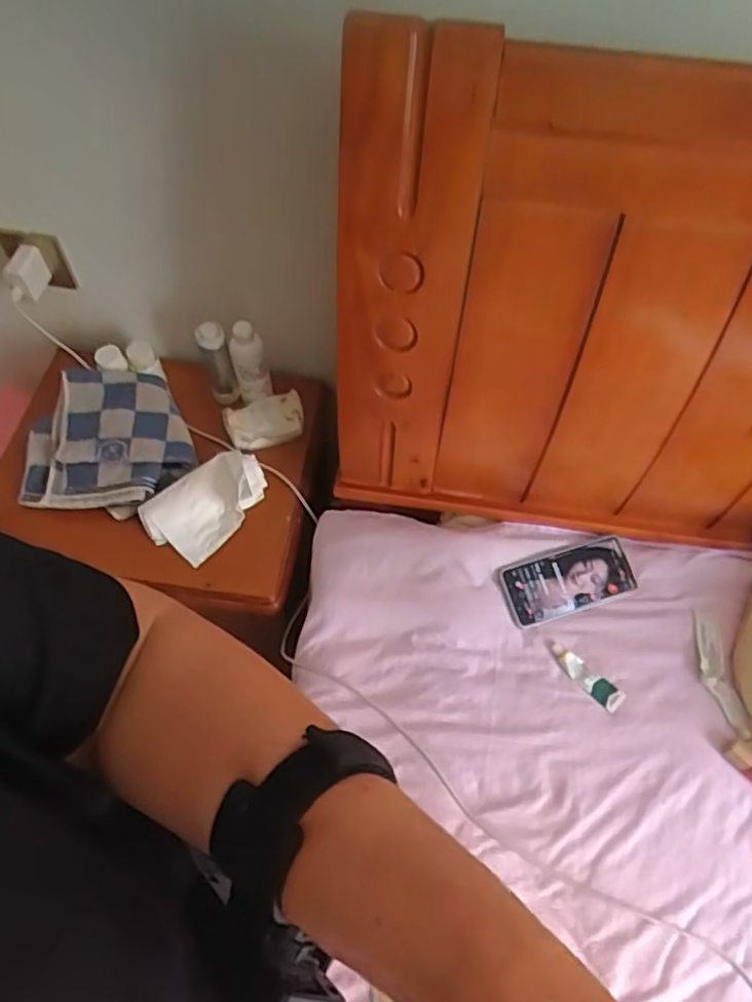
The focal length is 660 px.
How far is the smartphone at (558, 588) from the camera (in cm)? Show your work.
Edges: (505, 601), (627, 558)
Actual size parallel to the image plane ≈ 16.0 cm
Apparent size = sqrt((627 - 505)^2 + (601 - 558)^2) = 129 px
Depth = focal length * actual size / apparent size = 660 * 16.0 / 129 = 81.9 cm
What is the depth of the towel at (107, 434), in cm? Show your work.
Edges: (25, 451), (196, 451)
Actual size parallel to the image plane ≈ 23.2 cm
Apparent size = 196 - 25 = 171 px
Depth = focal length * actual size / apparent size = 660 * 23.2 / 171 = 89.5 cm
